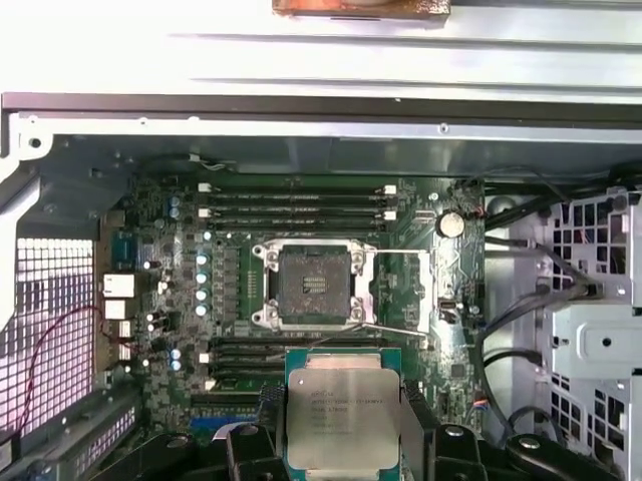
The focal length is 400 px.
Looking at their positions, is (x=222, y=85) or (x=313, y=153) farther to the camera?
(x=222, y=85)

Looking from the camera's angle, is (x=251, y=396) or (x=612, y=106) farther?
(x=251, y=396)

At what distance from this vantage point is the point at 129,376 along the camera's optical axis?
0.32 m

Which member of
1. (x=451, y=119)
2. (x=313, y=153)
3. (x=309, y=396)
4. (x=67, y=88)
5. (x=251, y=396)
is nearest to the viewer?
(x=309, y=396)

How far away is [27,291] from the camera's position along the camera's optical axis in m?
0.22

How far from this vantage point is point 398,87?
1.166 feet

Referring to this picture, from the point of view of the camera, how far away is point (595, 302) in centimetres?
26.3

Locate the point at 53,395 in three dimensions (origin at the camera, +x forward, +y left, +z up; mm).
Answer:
(245, 165, -94)

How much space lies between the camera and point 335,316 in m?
0.33

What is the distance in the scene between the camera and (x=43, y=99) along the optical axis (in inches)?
7.01

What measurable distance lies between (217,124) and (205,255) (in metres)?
0.17

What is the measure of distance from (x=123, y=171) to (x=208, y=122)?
0.430 ft

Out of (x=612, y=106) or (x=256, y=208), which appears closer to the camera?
(x=612, y=106)

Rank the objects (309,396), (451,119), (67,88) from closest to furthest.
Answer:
1. (309,396)
2. (451,119)
3. (67,88)

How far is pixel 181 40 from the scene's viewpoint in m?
0.35

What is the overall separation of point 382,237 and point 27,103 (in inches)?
9.75

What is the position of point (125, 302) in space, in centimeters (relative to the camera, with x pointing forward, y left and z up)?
(30.2, 14.7, -4.4)

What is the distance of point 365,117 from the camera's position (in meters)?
0.18

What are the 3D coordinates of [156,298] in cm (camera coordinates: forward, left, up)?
(32.7, 13.3, -4.4)

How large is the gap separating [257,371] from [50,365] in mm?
145

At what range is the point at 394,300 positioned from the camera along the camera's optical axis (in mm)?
333

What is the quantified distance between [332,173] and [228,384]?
0.19 metres

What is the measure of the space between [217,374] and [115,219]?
0.14 metres
